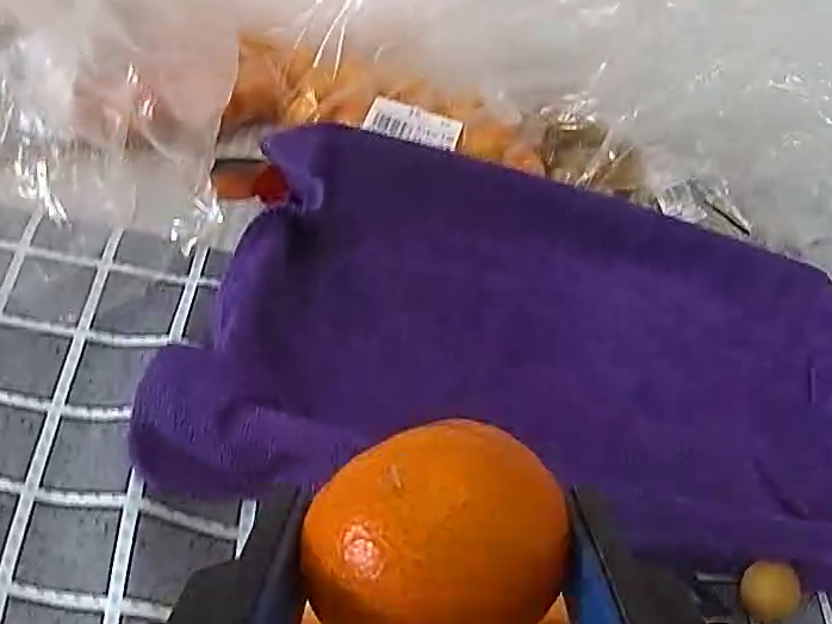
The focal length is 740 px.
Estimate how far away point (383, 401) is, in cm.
30.2
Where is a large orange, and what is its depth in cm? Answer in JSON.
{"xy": [435, 542], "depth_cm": 9.6}
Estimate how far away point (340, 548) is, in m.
0.10
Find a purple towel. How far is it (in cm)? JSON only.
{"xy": [681, 370], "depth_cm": 36.5}
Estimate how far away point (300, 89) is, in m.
0.43
